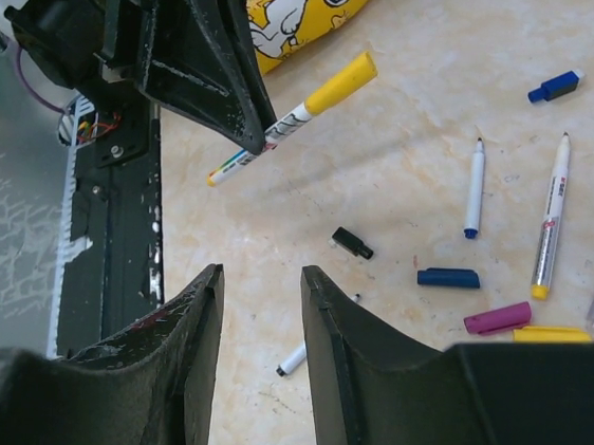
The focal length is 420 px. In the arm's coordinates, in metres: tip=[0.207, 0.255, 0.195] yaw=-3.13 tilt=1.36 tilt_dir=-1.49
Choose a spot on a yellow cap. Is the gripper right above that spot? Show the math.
Yellow cap: at (541, 332)
Going straight down, the gripper lands at: (349, 353)
Offset right in the picture ≈ 0.125 m
Offset up in the picture ≈ 0.005 m
Picture right, in the arm's axes = (cos(yaw), sin(yaw)) = (cos(-3.13), sin(-3.13)) = (-1.000, -0.012)
Picture up, in the arm's axes = (-sin(yaw), cos(yaw)) = (0.012, -1.000)
Move = offset right × picture right + offset up × picture up = 0.125 × (-1.000, -0.012) + 0.005 × (0.012, -1.000) = (-0.125, -0.007) m
New position = tip + move = (0.207, 0.255) + (-0.125, -0.007) = (0.082, 0.248) m
Distance to move = √((-0.125)² + (-0.007)²) = 0.125 m
Lined up (within 0.02 m)? 0.125 ≥ 0.02, so no
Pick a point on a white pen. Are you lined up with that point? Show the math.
White pen: at (470, 229)
Going straight down, the gripper lands at: (349, 353)
Offset right in the picture ≈ 0.098 m
Offset up in the picture ≈ 0.081 m
Picture right, in the arm's axes = (cos(yaw), sin(yaw)) = (cos(-3.13), sin(-3.13)) = (-1.000, -0.012)
Picture up, in the arm's axes = (-sin(yaw), cos(yaw)) = (0.012, -1.000)
Move = offset right × picture right + offset up × picture up = 0.098 × (-1.000, -0.012) + 0.081 × (0.012, -1.000) = (-0.097, -0.082) m
New position = tip + move = (0.207, 0.255) + (-0.097, -0.082) = (0.110, 0.173) m
Distance to move = √((-0.097)² + (-0.082)²) = 0.127 m
Lined up (within 0.02 m)? 0.127 ≥ 0.02, so no
